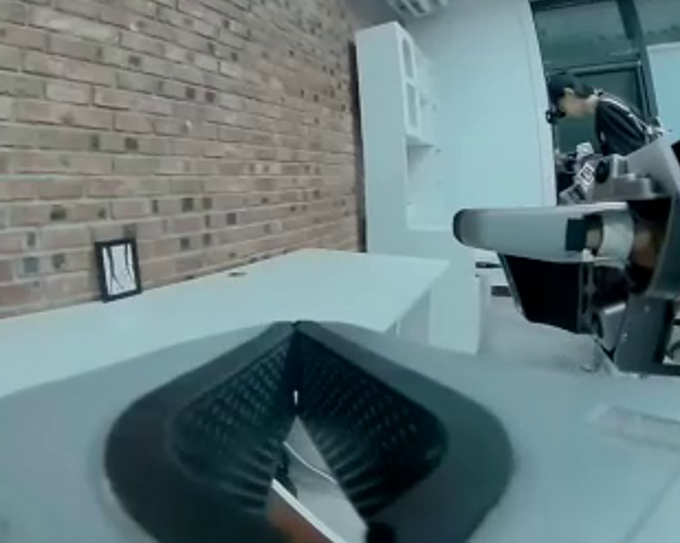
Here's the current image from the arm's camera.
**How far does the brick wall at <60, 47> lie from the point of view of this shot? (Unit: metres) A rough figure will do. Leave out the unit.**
0.49

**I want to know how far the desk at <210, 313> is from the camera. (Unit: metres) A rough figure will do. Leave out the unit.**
0.75

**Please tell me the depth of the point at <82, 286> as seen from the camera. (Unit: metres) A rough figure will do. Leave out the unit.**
0.70

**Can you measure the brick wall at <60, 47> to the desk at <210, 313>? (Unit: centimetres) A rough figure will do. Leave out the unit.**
75

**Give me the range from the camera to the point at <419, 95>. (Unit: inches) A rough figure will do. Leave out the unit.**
73

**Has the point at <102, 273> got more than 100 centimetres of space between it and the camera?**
No

